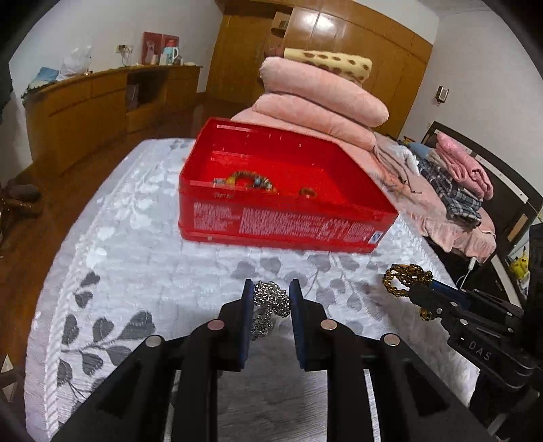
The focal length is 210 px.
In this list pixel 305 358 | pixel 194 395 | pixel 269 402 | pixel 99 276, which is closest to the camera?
pixel 194 395

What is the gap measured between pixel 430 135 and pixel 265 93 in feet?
7.861

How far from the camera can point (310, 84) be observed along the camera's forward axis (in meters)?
0.748

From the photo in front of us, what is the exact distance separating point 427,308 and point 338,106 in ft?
3.093

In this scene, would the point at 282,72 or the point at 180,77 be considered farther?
the point at 180,77

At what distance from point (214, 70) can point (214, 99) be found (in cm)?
63.8

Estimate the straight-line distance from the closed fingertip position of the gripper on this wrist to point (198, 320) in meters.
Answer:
0.067

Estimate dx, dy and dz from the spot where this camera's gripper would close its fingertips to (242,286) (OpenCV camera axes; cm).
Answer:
(-2.6, 1.3, 4.7)

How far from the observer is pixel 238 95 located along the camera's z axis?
3.137 meters

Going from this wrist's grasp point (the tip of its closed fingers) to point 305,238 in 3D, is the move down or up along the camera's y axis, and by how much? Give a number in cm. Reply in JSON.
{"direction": "up", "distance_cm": 2.8}

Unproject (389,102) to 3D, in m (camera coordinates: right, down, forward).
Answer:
(1.899, -2.077, 2.476)

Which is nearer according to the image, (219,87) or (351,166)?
(351,166)

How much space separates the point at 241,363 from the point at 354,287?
17.6 centimetres

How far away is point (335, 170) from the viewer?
0.379 m

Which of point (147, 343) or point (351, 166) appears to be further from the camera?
point (351, 166)

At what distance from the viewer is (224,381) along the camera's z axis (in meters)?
0.114

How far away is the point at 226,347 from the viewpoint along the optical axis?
0.226ft

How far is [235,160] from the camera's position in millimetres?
351

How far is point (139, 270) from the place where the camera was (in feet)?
0.517

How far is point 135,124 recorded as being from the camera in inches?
54.00

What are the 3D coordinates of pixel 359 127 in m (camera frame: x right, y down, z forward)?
(0.435, -0.513, 0.871)

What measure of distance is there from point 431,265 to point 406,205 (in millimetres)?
681

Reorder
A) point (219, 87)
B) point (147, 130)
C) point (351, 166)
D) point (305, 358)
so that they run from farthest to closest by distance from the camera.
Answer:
point (219, 87)
point (147, 130)
point (351, 166)
point (305, 358)

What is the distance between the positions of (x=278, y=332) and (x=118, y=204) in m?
0.230

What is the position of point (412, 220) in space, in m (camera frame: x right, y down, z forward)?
(0.696, -0.055, 0.858)

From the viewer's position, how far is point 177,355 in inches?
2.53

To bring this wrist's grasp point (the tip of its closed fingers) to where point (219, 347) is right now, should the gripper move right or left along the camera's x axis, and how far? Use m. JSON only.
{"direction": "left", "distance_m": 0.020}
